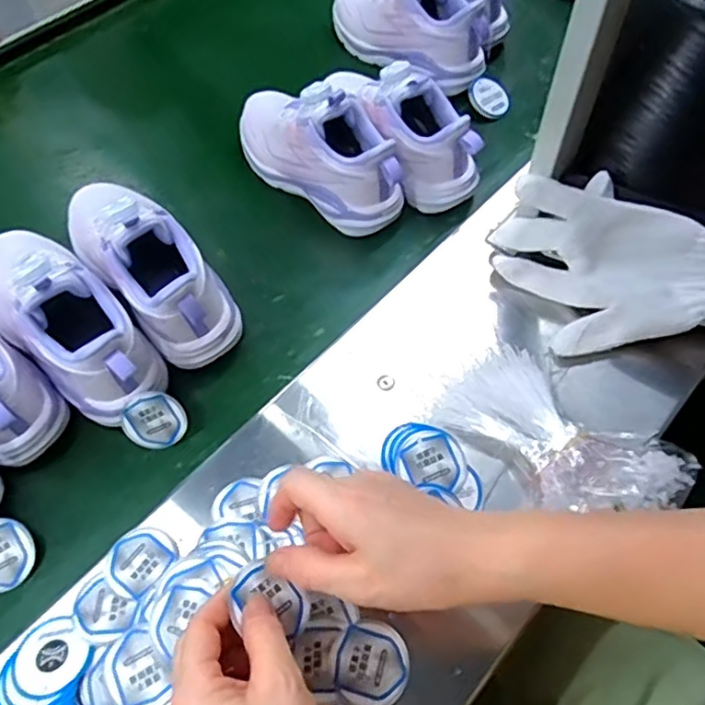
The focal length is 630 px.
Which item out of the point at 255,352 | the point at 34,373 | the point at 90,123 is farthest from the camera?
the point at 90,123

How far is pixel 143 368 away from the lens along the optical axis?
0.483 meters

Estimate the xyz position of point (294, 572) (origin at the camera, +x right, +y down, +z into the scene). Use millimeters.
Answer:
(-30, 114, 327)

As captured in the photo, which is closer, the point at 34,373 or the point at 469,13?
the point at 34,373

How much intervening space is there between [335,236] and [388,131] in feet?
0.359

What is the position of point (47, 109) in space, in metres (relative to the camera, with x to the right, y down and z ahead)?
(-0.347, -0.277, 0.715)

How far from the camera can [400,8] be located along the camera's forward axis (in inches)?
26.65

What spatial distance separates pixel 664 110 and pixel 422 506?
14.43 inches

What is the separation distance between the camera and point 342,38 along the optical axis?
748mm

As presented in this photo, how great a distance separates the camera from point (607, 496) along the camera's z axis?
1.364ft

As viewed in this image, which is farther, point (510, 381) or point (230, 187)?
point (230, 187)

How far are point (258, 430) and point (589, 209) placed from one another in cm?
30.9

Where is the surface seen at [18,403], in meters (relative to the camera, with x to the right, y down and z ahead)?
(-0.243, 0.037, 0.458)

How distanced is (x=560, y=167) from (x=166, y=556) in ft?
1.353

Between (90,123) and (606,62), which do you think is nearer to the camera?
(606,62)

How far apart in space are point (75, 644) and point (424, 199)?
1.508 feet

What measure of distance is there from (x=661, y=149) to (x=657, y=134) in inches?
0.54

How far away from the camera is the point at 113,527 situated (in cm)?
46.0

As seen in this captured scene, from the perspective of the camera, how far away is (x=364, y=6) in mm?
717

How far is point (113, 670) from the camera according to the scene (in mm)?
383

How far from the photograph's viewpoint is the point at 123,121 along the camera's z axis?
0.710m

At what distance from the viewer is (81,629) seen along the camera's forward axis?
15.75 inches

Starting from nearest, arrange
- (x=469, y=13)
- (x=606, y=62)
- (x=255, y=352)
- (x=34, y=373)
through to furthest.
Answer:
(x=606, y=62)
(x=34, y=373)
(x=255, y=352)
(x=469, y=13)
